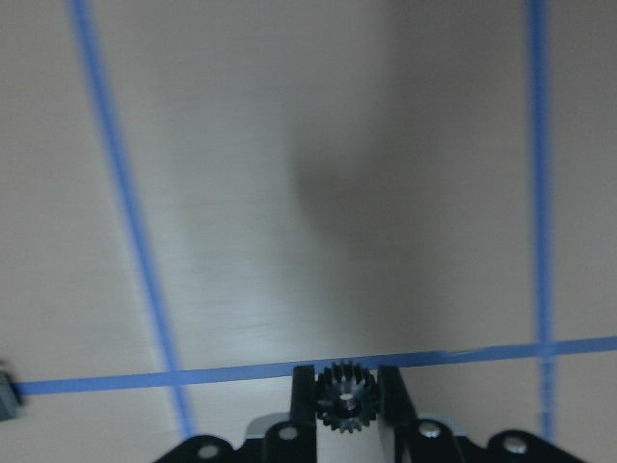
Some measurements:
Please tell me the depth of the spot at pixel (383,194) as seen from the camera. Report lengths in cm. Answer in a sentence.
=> The range from the camera to the spot at pixel (383,194) is 25.9 cm.
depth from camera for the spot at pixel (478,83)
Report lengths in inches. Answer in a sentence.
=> The spot at pixel (478,83) appears at a camera distance of 9.6 in.
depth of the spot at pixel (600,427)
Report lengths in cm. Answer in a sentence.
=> From the viewpoint of this photo, the spot at pixel (600,427) is 29.9 cm away.
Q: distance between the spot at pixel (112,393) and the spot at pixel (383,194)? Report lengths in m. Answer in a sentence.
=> The distance of the spot at pixel (112,393) from the spot at pixel (383,194) is about 0.218 m.
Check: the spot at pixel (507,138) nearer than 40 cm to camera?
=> yes
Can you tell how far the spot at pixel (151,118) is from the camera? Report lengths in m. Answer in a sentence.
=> Along the camera's viewing axis, the spot at pixel (151,118) is 0.249 m out.
